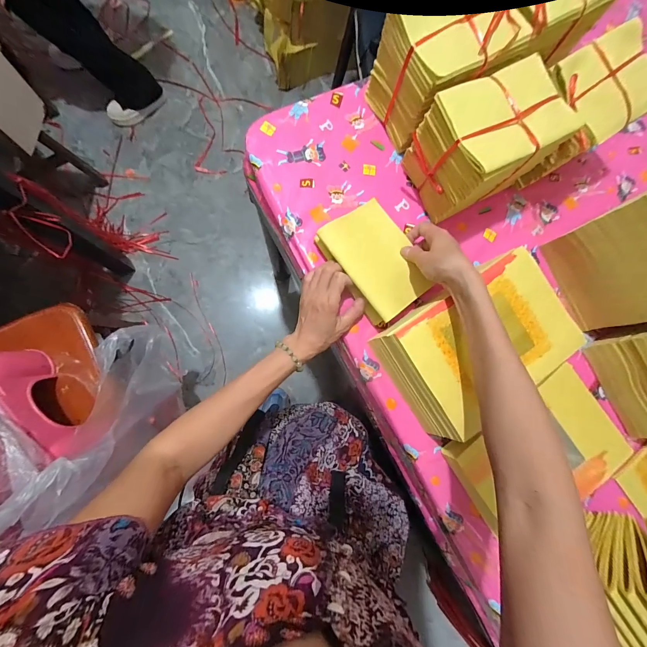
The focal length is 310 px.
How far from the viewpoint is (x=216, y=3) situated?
133.9cm

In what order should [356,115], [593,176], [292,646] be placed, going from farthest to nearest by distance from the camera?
[593,176]
[356,115]
[292,646]

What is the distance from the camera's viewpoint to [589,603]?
0.676 feet

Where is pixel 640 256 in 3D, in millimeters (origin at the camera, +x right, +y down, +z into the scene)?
(408, -86, 392)

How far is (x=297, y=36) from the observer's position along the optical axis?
1.11 metres

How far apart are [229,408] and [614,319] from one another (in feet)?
1.86

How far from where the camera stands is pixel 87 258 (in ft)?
3.47

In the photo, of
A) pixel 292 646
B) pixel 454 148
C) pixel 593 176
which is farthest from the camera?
pixel 593 176

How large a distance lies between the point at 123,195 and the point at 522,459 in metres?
1.42

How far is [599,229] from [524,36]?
27.6 cm

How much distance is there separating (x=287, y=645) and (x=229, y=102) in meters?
1.56

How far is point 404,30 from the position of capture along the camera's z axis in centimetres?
38.8

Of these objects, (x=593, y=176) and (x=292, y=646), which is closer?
(x=292, y=646)

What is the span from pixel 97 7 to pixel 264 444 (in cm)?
175.0

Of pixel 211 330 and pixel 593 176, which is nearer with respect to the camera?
pixel 593 176

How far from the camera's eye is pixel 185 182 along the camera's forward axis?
121.3cm

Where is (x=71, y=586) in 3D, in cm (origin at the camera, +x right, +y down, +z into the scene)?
(-14.8, 15.4, 17.9)

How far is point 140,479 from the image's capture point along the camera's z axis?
0.30 meters

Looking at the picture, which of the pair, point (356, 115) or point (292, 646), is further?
point (356, 115)

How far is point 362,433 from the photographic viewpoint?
612 millimetres

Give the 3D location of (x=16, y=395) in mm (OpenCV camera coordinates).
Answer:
(-578, 135, 574)

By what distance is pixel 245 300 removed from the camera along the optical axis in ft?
3.97

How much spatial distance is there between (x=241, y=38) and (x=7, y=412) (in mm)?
1600
